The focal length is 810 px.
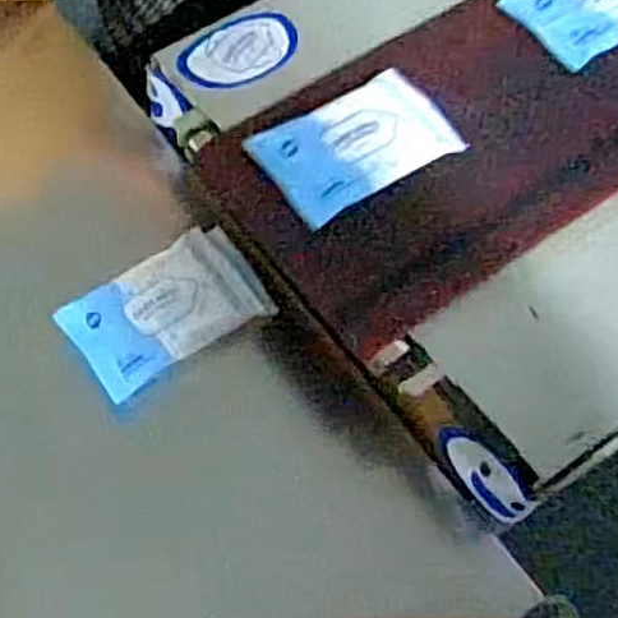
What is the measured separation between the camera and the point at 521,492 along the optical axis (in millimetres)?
540

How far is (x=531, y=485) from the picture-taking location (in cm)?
52.8

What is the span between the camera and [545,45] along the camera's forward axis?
2.324 feet

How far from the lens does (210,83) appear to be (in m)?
0.650

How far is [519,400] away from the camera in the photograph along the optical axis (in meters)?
0.589

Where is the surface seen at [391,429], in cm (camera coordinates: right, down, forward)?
(5.9, 9.3, 64.6)

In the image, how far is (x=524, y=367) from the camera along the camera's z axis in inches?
23.38

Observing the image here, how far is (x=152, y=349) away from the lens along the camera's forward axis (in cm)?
58.3

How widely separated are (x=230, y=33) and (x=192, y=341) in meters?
0.268

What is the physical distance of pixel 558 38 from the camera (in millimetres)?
711

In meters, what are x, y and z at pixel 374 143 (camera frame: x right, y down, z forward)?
(0.044, -0.121, 0.611)

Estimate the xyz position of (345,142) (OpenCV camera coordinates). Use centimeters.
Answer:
(2.3, -12.2, 60.7)

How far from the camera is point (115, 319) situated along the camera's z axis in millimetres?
588
